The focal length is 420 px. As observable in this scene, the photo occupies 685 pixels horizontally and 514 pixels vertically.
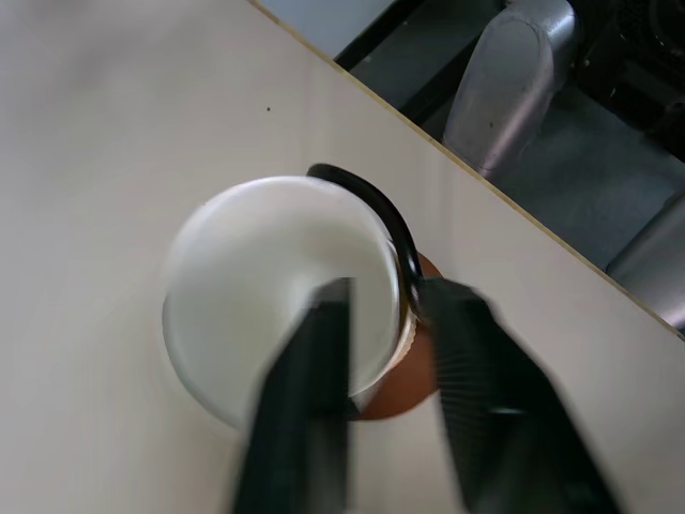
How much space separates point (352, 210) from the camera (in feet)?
0.405

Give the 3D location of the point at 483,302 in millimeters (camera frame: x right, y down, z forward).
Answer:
(28, 9, 83)

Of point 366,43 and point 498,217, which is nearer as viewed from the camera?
point 498,217

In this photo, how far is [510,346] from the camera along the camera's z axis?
0.238 feet

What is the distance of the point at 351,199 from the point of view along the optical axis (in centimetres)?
12.5

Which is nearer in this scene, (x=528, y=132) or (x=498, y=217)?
(x=498, y=217)

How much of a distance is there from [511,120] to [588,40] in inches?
4.31

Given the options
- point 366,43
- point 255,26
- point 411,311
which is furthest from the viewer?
point 366,43

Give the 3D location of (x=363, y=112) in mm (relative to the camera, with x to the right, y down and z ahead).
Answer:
(14, -98, 284)

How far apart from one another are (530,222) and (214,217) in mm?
185

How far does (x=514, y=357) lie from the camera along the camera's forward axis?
0.071 meters

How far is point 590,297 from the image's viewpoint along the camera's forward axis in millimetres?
226

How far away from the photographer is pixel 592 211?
36.11 inches

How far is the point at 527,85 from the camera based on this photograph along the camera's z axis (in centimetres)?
35.8

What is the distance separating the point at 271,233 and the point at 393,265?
0.040 m

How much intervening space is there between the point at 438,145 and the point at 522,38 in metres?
0.179

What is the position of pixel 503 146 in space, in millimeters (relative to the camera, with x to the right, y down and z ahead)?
(159, -111, 415)

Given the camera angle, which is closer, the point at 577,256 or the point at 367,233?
the point at 367,233

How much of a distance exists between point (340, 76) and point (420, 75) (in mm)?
744

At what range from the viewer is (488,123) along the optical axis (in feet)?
1.323

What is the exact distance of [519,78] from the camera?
0.359m

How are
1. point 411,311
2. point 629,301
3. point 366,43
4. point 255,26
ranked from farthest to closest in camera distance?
point 366,43, point 255,26, point 629,301, point 411,311
